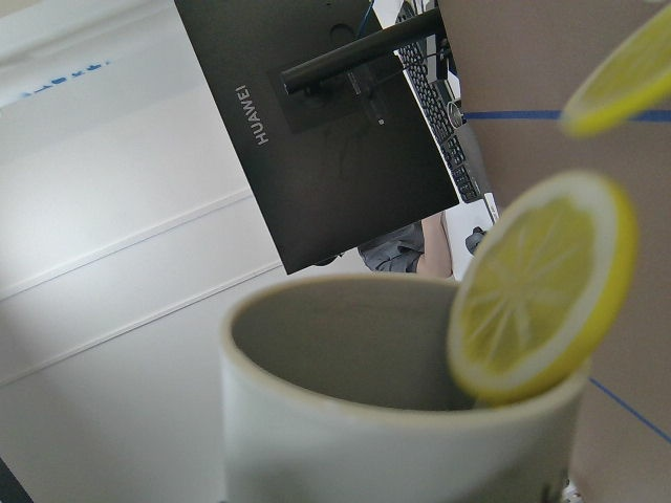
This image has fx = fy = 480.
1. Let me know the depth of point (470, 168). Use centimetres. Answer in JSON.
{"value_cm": 102.4}
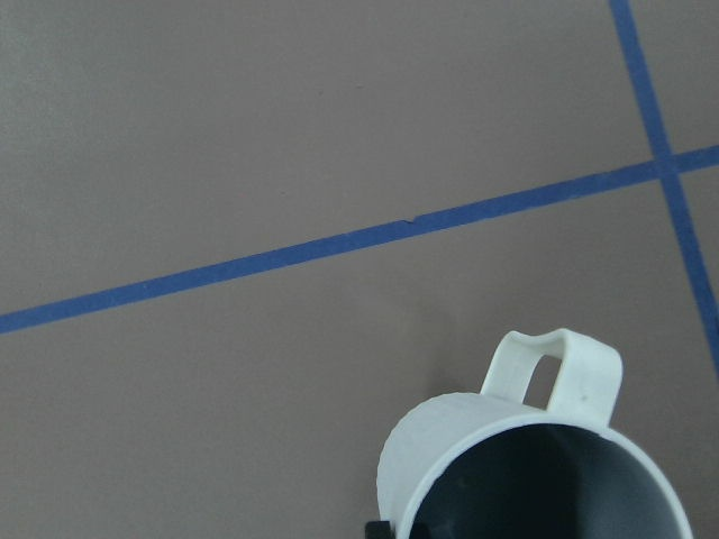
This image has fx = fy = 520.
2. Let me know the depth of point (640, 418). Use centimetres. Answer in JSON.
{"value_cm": 25.9}
